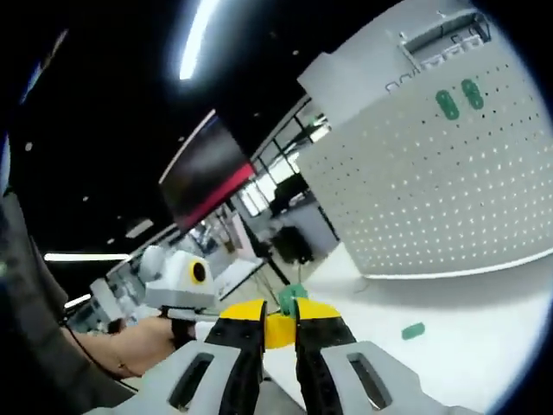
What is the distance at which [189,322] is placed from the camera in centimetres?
12.6

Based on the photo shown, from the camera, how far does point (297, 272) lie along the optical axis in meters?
2.571

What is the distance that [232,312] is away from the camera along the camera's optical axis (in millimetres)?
83

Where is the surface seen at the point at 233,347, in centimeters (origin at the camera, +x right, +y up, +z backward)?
(-1.7, -5.1, -5.4)

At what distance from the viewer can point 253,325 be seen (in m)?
0.072

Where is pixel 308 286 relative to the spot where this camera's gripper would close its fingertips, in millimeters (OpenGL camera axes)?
(90, -199, -471)

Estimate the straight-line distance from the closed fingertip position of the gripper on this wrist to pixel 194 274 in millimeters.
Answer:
114

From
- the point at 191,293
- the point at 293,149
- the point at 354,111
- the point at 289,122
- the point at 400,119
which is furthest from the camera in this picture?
the point at 293,149

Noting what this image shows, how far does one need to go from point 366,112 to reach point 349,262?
0.483m

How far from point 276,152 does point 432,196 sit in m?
4.875

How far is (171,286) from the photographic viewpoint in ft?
0.470

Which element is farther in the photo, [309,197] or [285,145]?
[285,145]

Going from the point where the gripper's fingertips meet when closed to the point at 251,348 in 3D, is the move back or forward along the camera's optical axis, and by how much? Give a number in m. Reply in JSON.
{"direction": "back", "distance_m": 0.072}

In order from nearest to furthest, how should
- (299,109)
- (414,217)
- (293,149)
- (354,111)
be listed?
(414,217), (354,111), (299,109), (293,149)

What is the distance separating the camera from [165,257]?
0.173m

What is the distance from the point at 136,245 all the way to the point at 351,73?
6.982 metres

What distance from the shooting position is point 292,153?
14.589 ft

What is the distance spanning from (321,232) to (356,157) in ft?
7.898

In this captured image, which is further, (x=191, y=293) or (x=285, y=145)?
(x=285, y=145)

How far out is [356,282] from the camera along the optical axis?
1.516 feet

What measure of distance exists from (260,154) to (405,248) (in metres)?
5.278

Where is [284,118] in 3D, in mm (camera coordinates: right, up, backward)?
(113, 2264, -3963)

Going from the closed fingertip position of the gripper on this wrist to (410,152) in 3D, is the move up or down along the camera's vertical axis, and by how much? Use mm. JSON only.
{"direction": "up", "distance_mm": 150}

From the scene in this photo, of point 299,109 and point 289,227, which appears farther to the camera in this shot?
point 299,109

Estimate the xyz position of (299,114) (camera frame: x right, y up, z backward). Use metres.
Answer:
(0.438, 2.237, -3.691)

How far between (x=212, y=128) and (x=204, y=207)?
357mm

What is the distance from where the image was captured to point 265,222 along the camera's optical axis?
17.176 ft
